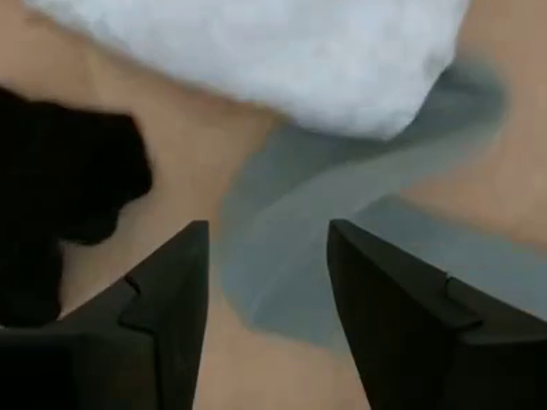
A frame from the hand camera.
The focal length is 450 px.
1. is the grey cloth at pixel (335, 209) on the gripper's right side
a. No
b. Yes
b.
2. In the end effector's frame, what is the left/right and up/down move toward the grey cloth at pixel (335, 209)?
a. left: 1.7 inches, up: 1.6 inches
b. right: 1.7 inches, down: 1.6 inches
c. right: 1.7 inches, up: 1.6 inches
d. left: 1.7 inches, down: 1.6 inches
b.
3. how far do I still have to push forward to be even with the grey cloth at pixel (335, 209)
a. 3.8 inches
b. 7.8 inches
a.
